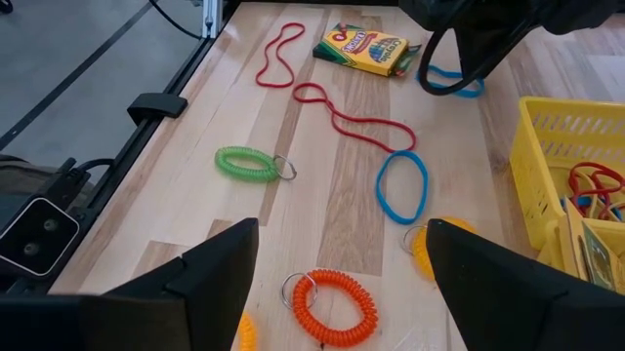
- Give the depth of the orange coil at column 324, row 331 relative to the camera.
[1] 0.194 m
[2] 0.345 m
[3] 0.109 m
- 1
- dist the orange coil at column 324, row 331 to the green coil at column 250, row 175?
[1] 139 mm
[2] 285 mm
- 1
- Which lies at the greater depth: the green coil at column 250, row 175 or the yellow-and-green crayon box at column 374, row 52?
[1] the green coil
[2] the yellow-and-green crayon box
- 2
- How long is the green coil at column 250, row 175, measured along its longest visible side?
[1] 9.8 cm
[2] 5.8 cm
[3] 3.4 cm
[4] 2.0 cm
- 2
